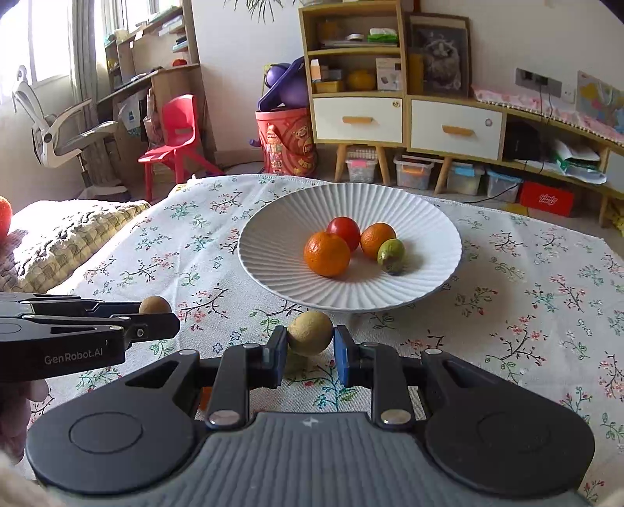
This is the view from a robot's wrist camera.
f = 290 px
How distant is the red bin at (287,141) from the red chair at (176,133)? Measure in mm. A rough figure will do.
=> 649
Could you estimate how far the green fruit at (391,256) is from the camera? Measure in mm. A rough figure will do.
=> 233
is the red fruit at (344,231) closer than 200 millimeters to the camera
True or false?
=> false
how far away is the white ribbed bowl at (273,218) from the camera in this shot
Measure in mm. A rough figure will do.
=> 301
Taking the pale yellow-green fruit at (310,332) as the reference, how far behind it is the red bin at (287,141) in depth? Measure in mm. A rough figure will do.
=> 1030
i need the depth for the drawer cabinet at (406,121)
Measure in mm. A rough figure will do.
=> 931
Measure the white ribbed bowl at (273,218) to the pale yellow-green fruit at (310,332), straight line. Measure in mm. A rough figure will do.
=> 191
Say the depth of the red chair at (176,133). Measure in mm. A rough figure will do.
=> 1305
